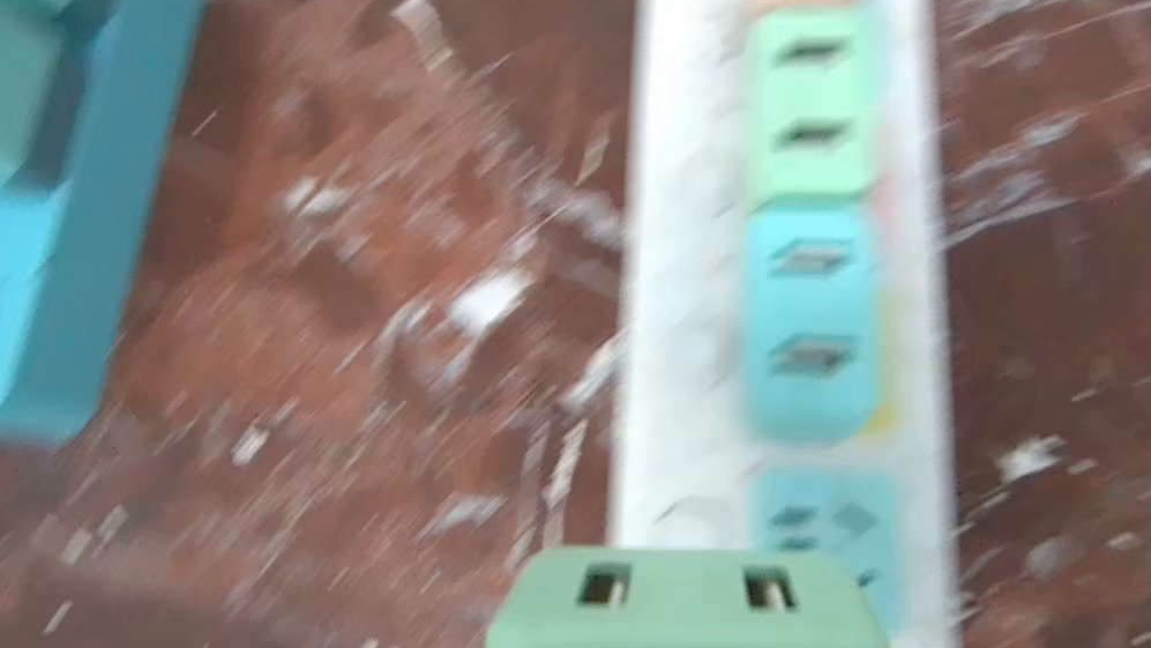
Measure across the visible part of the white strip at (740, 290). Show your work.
Real size ~ 8.2 cm
Opposite edges: (622, 296), (945, 280)
Size in pixels = sqrt((945 - 622)**2 + (296 - 280)**2) = 323 px
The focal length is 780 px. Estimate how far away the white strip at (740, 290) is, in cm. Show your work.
Distance from the camera = focal length * real size / size in pixels = 780 * 8.2 / 323 = 19.8 cm
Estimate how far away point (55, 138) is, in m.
0.216
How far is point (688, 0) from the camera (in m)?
0.224
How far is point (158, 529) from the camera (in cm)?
22.2
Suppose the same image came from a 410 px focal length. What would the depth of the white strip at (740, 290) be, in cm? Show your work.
Distance from the camera = focal length * real size / size in pixels = 410 * 8.2 / 323 = 10.4 cm
